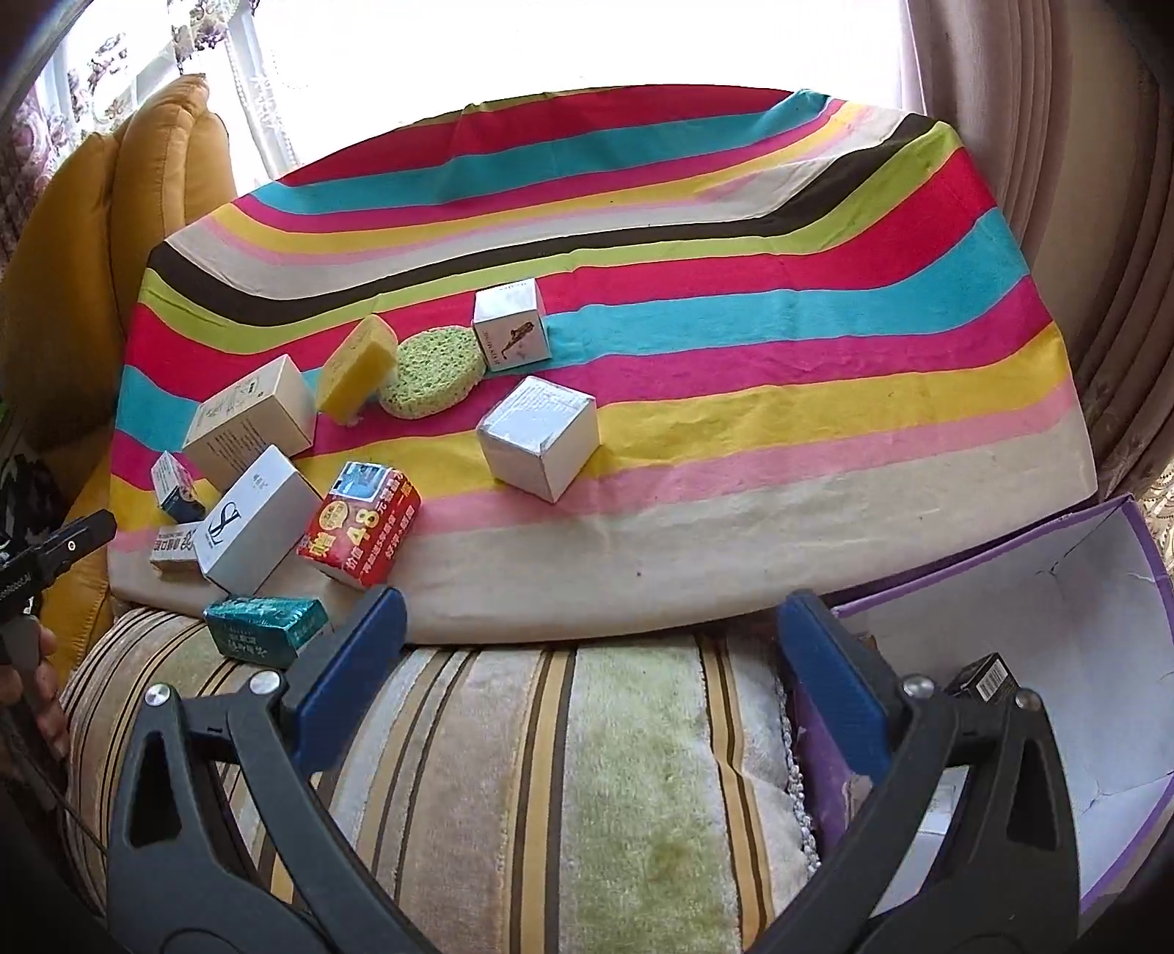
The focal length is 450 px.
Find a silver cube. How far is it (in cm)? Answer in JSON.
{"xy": [539, 437], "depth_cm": 19.6}
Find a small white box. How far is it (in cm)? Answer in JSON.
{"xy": [509, 326], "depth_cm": 26.0}
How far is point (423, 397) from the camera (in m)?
0.256
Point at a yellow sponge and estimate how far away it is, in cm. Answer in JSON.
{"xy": [354, 367], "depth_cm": 24.3}
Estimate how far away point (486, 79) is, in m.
0.466
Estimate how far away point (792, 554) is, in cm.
18.3
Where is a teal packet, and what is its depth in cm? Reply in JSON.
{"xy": [263, 626], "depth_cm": 15.1}
